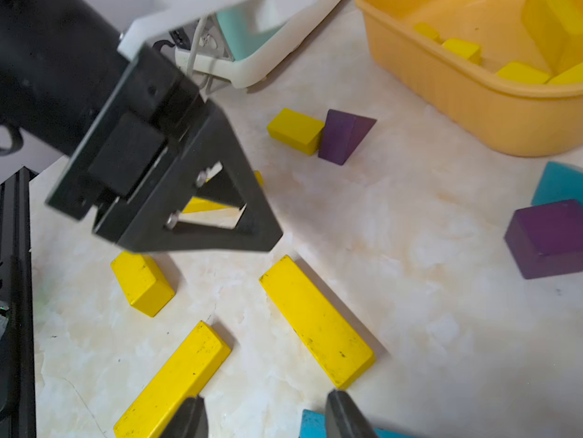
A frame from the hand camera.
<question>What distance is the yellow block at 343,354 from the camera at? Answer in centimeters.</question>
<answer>19.1</answer>
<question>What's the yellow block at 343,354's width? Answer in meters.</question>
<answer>0.029</answer>
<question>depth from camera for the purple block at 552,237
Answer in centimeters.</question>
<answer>17.0</answer>
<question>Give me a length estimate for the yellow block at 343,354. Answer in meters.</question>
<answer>0.091</answer>
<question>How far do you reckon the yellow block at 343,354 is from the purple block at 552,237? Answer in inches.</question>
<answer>5.1</answer>
